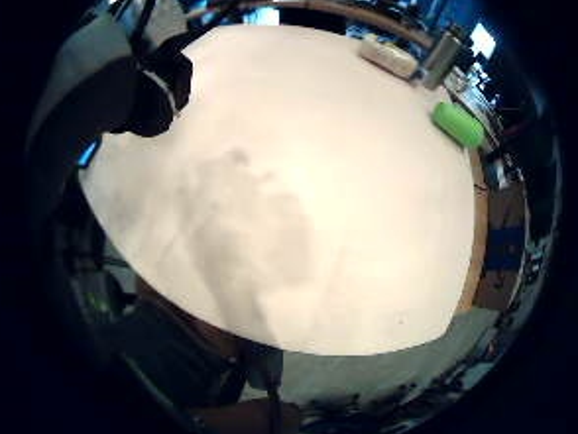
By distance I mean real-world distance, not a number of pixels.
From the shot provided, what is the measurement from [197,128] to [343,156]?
267 millimetres

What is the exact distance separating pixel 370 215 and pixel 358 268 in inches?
3.11

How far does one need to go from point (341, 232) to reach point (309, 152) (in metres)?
0.133

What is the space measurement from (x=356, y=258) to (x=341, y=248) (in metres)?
0.028

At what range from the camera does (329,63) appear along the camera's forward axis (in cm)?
26.0

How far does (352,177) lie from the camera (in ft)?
0.724

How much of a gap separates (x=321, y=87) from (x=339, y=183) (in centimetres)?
22.5

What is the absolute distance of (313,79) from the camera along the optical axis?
24.8 centimetres

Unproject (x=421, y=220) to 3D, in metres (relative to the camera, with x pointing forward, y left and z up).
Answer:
(0.212, -0.230, -0.016)

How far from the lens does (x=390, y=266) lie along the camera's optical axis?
0.665 feet

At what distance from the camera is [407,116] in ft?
0.792

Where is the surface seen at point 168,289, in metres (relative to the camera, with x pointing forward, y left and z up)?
(0.183, 0.182, -0.119)

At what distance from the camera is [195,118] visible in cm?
22.3

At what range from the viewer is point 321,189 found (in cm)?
21.7

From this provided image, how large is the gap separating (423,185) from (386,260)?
0.530 feet

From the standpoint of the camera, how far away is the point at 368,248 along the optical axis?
204 millimetres

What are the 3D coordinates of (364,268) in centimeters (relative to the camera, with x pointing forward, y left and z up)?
(20.0, -10.6, -7.5)

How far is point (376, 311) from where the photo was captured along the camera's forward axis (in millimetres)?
190
